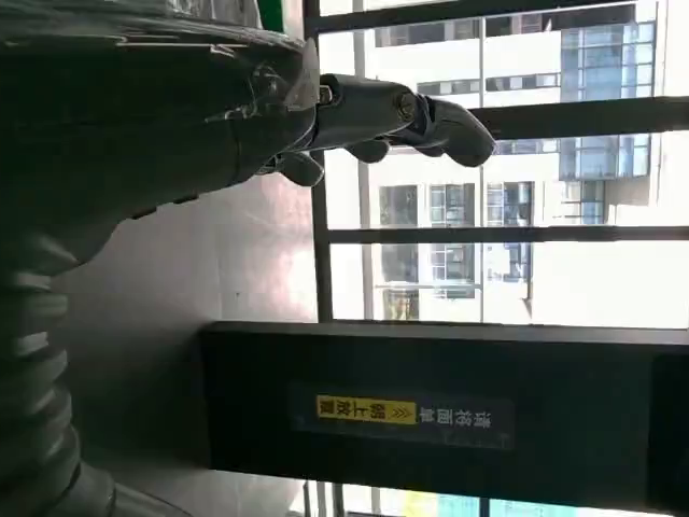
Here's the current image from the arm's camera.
- I want to know how far point column 111, row 336 is from the camera.
1) 17.2 cm
2) 36.1 cm
- 2
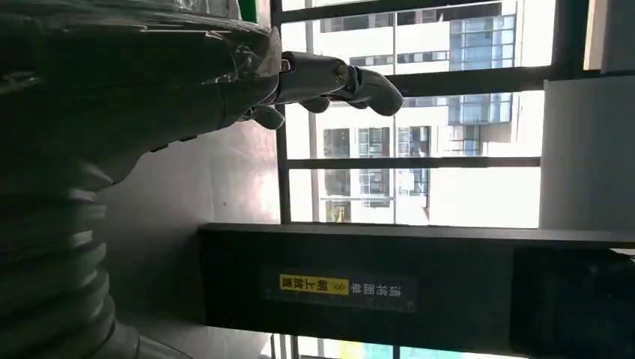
- I want to know how far point column 400, row 268 is from the camera.
1) 24.3 cm
2) 39.0 cm
3) 62.6 cm
4) 100.4 cm
- 2
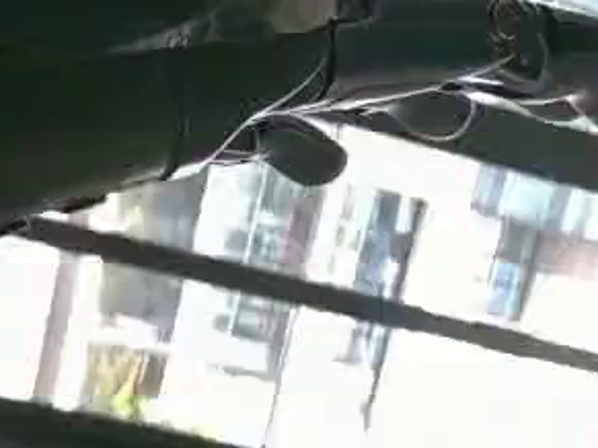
- I want to know how far point column 492, row 130 is from the camera.
1) 190.7 cm
2) 282.3 cm
- 1
